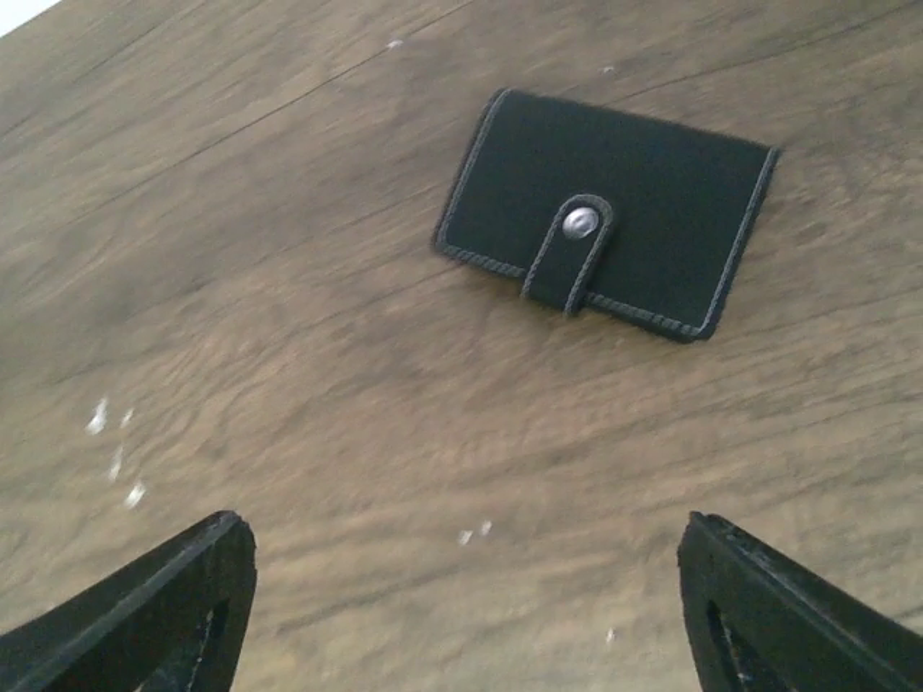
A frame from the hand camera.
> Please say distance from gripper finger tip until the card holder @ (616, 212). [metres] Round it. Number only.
0.14
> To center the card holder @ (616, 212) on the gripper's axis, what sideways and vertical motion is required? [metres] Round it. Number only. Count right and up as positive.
0.05, 0.03
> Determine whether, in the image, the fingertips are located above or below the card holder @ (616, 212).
below
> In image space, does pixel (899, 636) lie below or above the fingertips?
below
